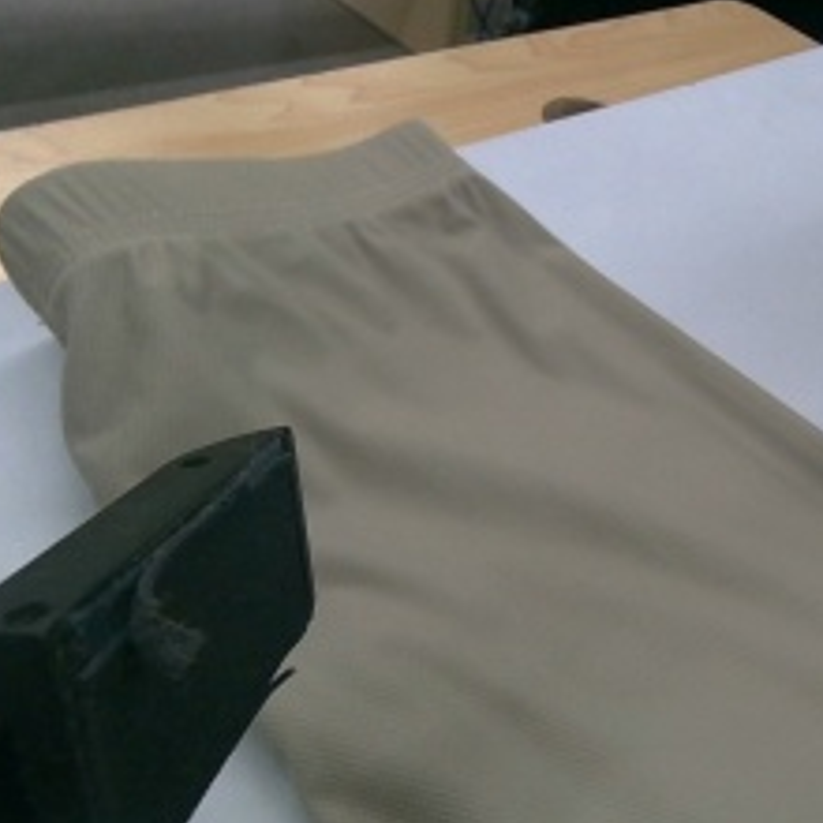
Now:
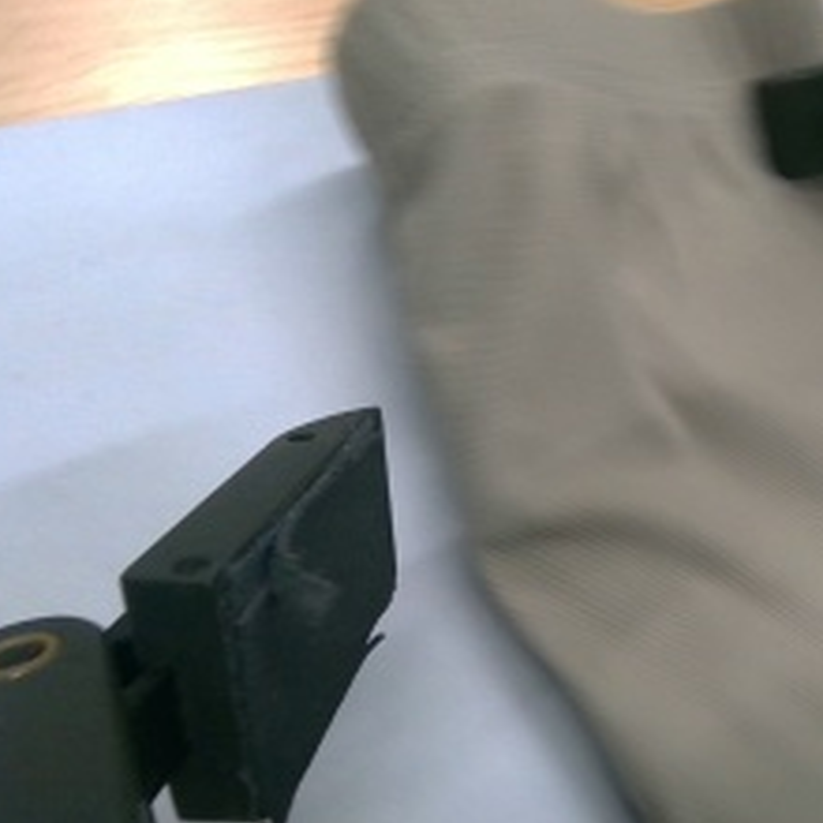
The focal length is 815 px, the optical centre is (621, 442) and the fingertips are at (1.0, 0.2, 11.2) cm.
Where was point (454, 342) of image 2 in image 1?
[97, 448]
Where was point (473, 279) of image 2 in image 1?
[110, 399]
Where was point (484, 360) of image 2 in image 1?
[122, 459]
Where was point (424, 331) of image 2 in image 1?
[78, 444]
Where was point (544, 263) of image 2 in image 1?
[185, 376]
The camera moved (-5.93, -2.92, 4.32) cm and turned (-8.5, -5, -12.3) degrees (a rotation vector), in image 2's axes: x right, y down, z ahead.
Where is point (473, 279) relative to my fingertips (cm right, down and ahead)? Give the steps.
In image 1: (110, 399)
Lens distortion: small
Without the rotation = (110, 399) rotated by (8.5, 5, 12.3) degrees = (224, 183)
Shift in x = 224 - 473 = -249 px
Pixels from centre = 224 - 621 = -397 px
Depth = (focal length * move right - pixels from centre * move ahead) / shift = (815 * (-5.93) - (-397) * 4.32) / (-249) = (-4832.95 - (-1715.04)) / (-249) = -3117.91 / (-249) = 12.5 cm
Right of the camera = (x - centre x) * depth / focal length = (473 - 621) * 12.5 / 815 = -2.3 cm
Down from the camera = (y - centre y) * depth / focal length = (279 - 442) * 12.5 / 815 = -2.5 cm
From the fingertips = (right, down, depth) - fingertips = (-2.3, -2.5, 12.5) - (1.0, 0.2, 11.2) = (-3.3, -2.7, 1.3) cm
If I closed now, would that point be between the fingertips? no
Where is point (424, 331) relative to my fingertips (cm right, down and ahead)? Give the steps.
In image 1: (78, 444)
Lens distortion: small
Without the rotation = (78, 444) rotated by (8.5, 5, 12.3) degrees = (189, 221)
Shift in x = 189 - 424 = -235 px
Pixels from centre = 189 - 621 = -432 px
Depth = (focal length * move right - pixels from centre * move ahead) / shift = (815 * (-5.93) - (-432) * 4.32) / (-235) = (-4832.95 - (-1866.24)) / (-235) = -2966.71 / (-235) = 12.6 cm
Right of the camera = (x - centre x) * depth / focal length = (424 - 621) * 12.6 / 815 = -3.0 cm
Down from the camera = (y - centre y) * depth / focal length = (331 - 442) * 12.6 / 815 = -1.7 cm
From the fingertips = (right, down, depth) - fingertips = (-3.0, -1.7, 12.6) - (1.0, 0.2, 11.2) = (-4.0, -1.9, 1.4) cm
If I closed now, would that point be between the fingertips? no
